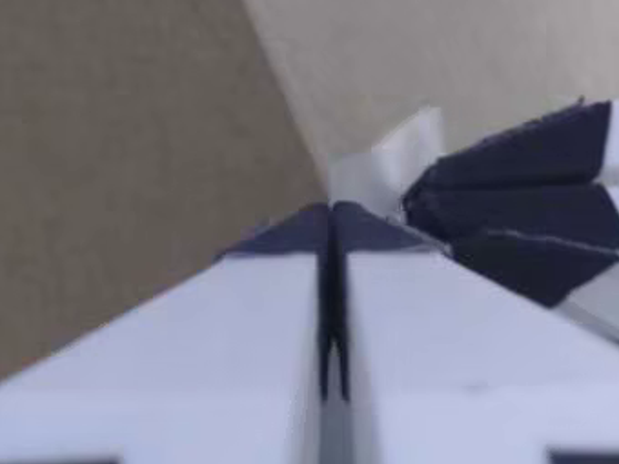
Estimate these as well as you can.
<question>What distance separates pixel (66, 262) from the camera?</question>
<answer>8.2 inches.</answer>
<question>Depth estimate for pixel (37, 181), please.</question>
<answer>Roughly 8.2 inches from the viewpoint.</answer>
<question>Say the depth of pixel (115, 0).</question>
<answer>About 7.5 inches from the camera.</answer>
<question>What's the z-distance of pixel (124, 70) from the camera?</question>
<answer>7.6 inches or so.</answer>
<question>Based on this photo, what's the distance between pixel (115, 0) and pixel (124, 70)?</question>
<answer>Around 0.5 inches.</answer>
